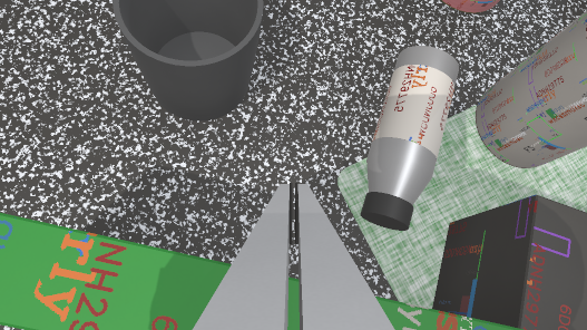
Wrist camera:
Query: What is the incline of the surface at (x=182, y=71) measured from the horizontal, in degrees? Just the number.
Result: 89
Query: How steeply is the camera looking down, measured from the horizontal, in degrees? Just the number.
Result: 73
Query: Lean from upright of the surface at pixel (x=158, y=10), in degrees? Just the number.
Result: 3
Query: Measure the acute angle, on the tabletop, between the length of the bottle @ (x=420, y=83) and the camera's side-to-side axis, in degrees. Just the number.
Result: 71
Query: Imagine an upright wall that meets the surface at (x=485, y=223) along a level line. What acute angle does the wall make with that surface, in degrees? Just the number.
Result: 0
